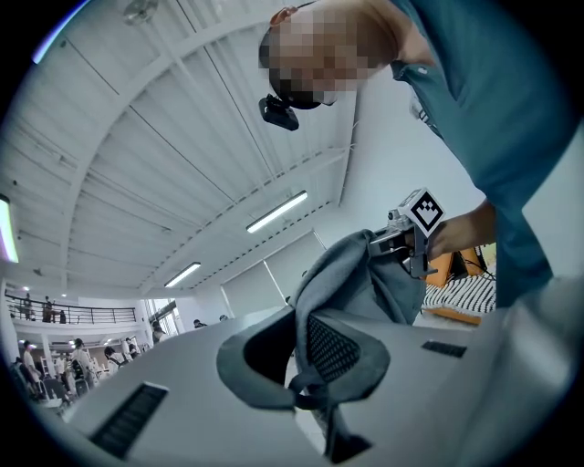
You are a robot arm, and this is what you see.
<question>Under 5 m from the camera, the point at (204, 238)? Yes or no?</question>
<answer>yes</answer>
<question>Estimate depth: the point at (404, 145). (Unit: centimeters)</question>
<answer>about 107.9 cm</answer>
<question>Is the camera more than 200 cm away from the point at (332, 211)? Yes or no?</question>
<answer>yes</answer>
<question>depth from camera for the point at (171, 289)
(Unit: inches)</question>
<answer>about 111.3 in</answer>
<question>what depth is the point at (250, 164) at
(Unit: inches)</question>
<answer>about 60.2 in</answer>
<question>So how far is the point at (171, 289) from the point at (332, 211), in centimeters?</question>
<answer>about 485.3 cm</answer>
